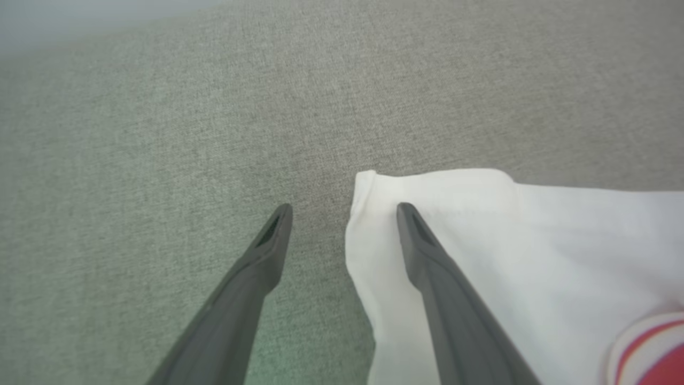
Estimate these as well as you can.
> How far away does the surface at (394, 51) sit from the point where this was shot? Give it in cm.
11.9 centimeters
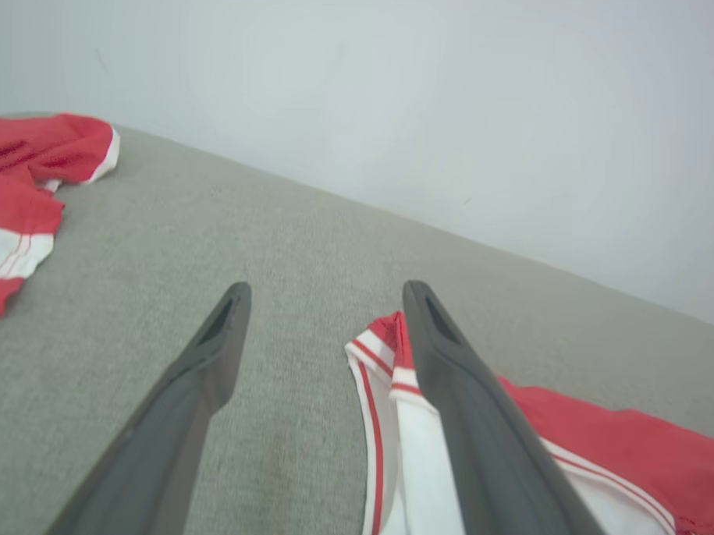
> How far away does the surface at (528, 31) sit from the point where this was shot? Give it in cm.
52.6 centimeters
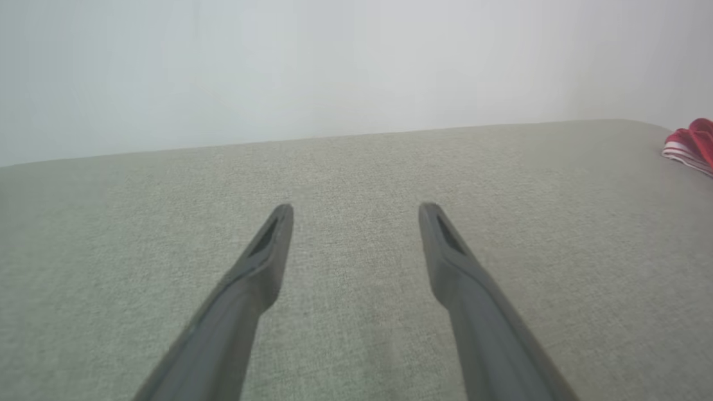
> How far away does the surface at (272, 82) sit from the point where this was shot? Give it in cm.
49.4 centimeters
